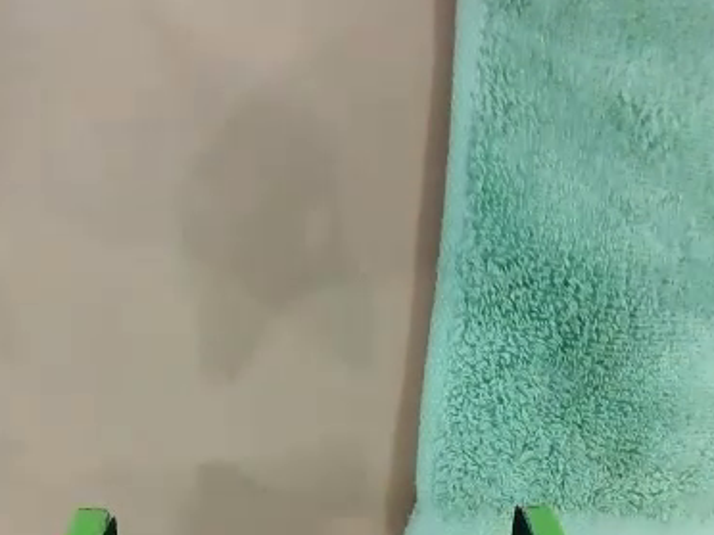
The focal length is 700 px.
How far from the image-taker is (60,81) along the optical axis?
16.3 cm

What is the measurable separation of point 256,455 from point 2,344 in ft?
0.25

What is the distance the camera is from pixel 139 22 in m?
0.16

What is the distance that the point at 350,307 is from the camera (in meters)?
0.18

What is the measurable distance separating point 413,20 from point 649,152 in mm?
71

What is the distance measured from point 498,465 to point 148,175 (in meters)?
0.12

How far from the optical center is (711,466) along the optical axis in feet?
0.63

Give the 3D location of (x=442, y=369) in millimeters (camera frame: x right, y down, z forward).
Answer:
(23, 27, 182)

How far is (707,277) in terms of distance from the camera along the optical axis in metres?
0.18

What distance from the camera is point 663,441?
7.44 inches

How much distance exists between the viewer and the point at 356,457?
0.18 meters

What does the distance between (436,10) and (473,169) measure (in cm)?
4.1

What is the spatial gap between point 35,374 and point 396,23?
0.13 meters

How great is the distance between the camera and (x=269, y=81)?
0.17 metres

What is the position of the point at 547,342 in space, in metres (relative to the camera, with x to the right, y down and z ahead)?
(0.051, 0.019, 0.181)

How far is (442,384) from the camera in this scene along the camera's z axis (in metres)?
0.18

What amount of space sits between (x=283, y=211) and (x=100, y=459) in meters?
0.09

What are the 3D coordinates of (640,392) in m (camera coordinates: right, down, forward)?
(0.081, 0.034, 0.186)
